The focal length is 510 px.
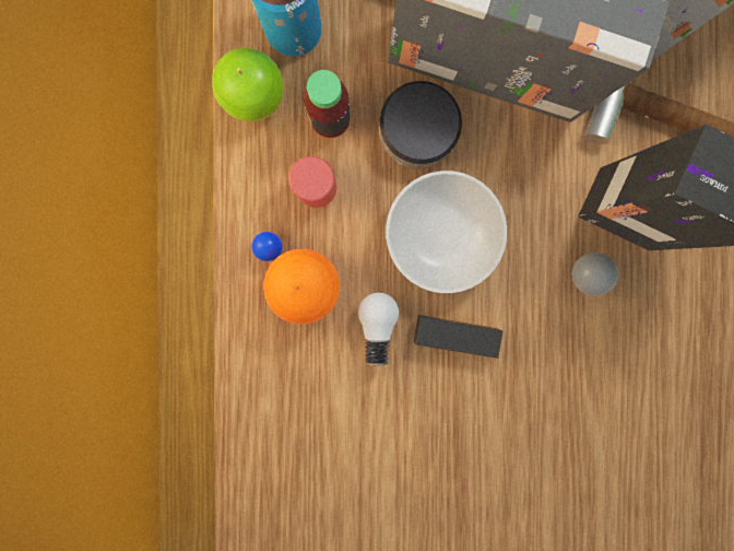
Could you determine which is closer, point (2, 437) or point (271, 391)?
point (271, 391)

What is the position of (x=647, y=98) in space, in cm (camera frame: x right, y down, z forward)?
(29.6, -18.6, 52.6)

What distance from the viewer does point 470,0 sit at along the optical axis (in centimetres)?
39.5

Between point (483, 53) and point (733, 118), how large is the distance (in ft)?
1.044

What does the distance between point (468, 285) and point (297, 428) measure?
240 mm

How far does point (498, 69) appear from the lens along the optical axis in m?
0.481

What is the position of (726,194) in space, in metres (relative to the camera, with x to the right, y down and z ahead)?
(0.276, -0.062, 0.380)

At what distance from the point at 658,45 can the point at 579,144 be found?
130 millimetres

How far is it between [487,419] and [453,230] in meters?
0.212

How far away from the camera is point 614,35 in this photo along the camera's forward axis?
39.7 centimetres

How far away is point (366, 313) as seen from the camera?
0.514 metres

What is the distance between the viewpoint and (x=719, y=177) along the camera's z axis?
14.96 inches

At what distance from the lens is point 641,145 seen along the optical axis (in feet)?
1.813

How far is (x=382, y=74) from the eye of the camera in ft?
1.797

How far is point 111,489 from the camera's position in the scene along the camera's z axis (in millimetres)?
940

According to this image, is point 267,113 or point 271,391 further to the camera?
point 271,391

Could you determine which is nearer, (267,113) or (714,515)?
(267,113)
